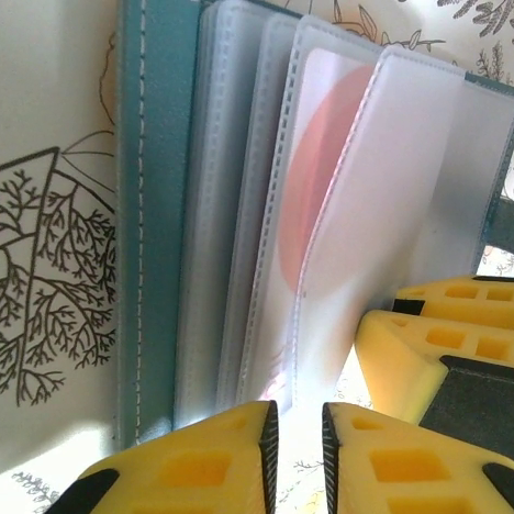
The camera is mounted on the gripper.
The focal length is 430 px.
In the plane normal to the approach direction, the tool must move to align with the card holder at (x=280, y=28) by 4 millimeters left and 77 millimeters up.
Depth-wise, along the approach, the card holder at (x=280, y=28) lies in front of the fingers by 20 millimeters.
